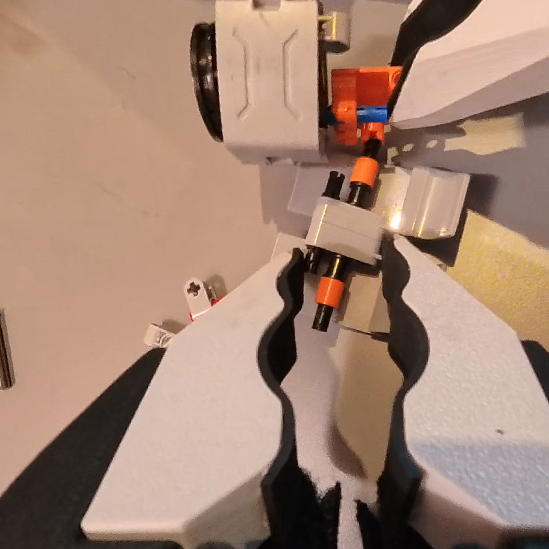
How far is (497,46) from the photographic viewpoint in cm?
9.8

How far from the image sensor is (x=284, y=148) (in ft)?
0.413

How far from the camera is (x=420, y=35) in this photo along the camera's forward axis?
0.126 meters

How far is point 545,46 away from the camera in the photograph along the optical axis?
3.48 inches

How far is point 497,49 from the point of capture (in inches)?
3.85

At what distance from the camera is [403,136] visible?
16.1cm

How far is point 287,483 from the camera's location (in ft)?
0.243

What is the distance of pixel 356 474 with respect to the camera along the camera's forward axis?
0.145 m

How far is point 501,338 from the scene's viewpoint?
0.088m
